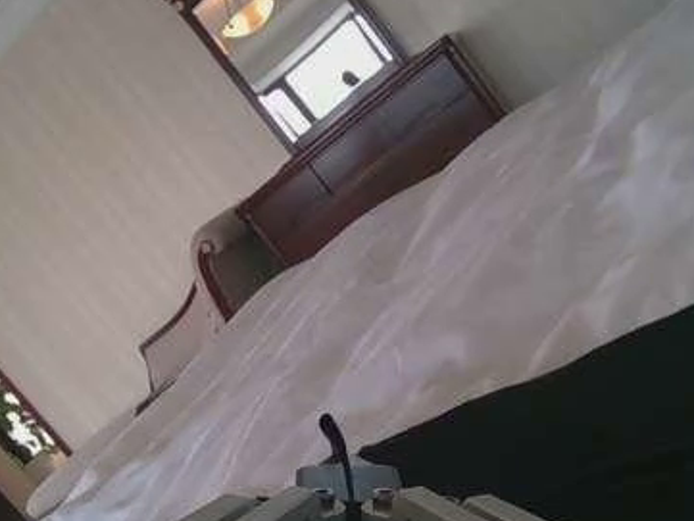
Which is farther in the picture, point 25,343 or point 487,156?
point 25,343

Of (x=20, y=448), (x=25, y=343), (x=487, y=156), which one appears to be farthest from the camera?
(x=20, y=448)

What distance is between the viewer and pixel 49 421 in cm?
436.7

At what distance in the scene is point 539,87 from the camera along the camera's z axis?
330.8 centimetres

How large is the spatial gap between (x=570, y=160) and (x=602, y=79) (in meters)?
0.341

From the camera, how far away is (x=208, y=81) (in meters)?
3.612

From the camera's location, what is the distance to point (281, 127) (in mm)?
3552

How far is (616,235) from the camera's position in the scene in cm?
51.0

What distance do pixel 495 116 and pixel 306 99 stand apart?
96.3 cm

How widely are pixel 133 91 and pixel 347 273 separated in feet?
9.770

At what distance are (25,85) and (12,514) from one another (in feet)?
9.093

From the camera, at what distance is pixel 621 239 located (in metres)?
0.500

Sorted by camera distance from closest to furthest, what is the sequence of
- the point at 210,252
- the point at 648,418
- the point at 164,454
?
the point at 648,418 < the point at 164,454 < the point at 210,252

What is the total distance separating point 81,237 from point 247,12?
1.493 meters

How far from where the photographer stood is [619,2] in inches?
124.99

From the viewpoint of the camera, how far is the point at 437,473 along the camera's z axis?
14.10 inches

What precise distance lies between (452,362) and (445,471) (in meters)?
0.155

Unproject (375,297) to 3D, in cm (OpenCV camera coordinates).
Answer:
(3.1, 4.1, 82.4)

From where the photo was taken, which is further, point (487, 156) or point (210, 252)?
point (210, 252)

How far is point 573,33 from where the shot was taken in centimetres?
324.3

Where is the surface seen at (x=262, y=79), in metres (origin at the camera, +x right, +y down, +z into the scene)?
(-0.395, -0.835, 3.536)

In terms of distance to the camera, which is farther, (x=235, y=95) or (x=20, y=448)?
(x=20, y=448)

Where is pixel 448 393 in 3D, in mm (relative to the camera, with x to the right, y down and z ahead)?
(62, 82, 464)
